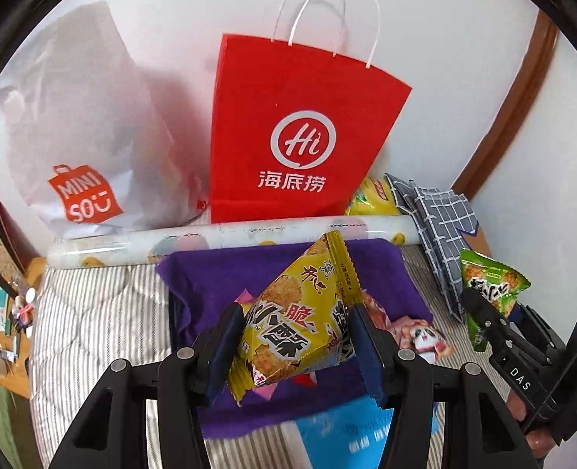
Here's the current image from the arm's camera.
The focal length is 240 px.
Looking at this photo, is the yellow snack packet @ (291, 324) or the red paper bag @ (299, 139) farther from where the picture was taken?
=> The red paper bag
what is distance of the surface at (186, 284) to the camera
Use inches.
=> 10.4 inches
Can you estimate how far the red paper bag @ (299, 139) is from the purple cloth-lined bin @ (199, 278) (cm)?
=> 21.3 centimeters
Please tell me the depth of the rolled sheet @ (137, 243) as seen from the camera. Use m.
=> 0.256 meters
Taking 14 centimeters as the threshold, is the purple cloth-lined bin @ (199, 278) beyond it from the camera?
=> Yes
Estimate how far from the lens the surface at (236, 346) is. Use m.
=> 0.090 meters
